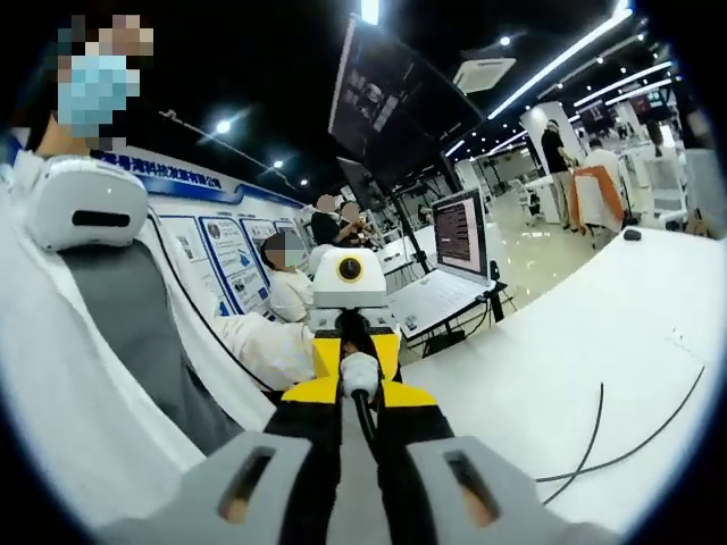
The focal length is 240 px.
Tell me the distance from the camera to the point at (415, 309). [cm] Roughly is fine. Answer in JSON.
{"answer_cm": 65}
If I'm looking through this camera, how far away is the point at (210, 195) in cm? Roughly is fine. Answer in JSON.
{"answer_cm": 204}
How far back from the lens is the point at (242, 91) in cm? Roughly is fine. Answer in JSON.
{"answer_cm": 166}
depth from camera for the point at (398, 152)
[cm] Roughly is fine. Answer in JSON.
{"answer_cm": 64}
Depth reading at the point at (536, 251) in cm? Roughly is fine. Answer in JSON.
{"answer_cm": 252}
